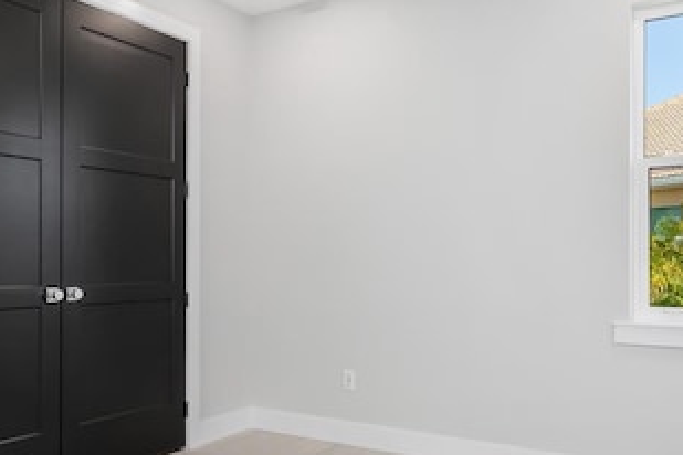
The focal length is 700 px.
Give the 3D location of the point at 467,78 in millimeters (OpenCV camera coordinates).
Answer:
(657, -785, 3776)

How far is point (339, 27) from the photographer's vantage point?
420 centimetres

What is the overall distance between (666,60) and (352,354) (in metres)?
2.21

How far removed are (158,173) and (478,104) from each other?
5.73ft

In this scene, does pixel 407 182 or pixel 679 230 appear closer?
pixel 679 230

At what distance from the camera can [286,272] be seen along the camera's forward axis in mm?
4330

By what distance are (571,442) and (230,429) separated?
6.44 ft

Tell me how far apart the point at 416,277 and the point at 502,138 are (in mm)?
873

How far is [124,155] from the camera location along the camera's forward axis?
140 inches

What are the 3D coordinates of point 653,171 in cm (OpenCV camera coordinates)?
(145, -26, 338)

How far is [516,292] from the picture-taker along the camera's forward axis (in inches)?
141

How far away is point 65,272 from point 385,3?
231cm

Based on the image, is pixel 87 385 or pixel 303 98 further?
pixel 303 98

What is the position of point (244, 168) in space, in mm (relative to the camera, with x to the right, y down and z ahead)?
(-624, -367, 4399)

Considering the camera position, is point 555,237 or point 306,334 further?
point 306,334

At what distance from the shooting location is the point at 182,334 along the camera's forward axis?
389 centimetres

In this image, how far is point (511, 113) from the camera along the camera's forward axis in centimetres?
363

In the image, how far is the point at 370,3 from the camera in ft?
13.5

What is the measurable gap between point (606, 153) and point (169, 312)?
7.84ft

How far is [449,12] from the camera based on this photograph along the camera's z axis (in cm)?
384

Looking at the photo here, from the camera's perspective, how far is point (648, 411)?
3.24 m
